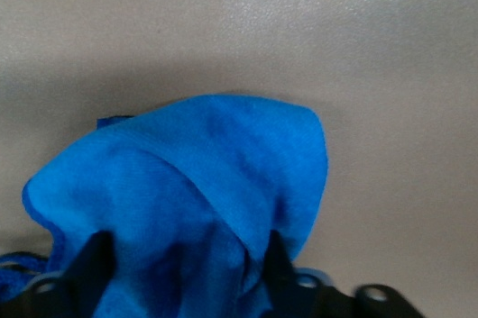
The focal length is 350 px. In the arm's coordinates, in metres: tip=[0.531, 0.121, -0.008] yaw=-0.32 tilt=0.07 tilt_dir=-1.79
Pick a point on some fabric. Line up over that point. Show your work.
Fabric: at (191, 180)
Going straight down, the gripper lands at: (185, 245)
Offset right in the image ≈ 0.005 m
Offset up in the image ≈ 0.044 m
Image right, in the arm's axes = (cos(yaw), sin(yaw)) = (cos(-0.32), sin(-0.32)) = (0.949, -0.315)
Image up, in the arm's axes = (-sin(yaw), cos(yaw)) = (0.315, 0.949)
Move = offset right × image right + offset up × image up = 0.005 × (0.949, -0.315) + 0.044 × (0.315, 0.949) = (0.019, 0.040) m
Goal = tip + move = (0.531, 0.121) + (0.019, 0.040) = (0.550, 0.161) m
Distance to move = √(0.019² + 0.040²) = 0.044 m
Lined up before the move (within 0.02 m)? 0.044 ≥ 0.02, so no
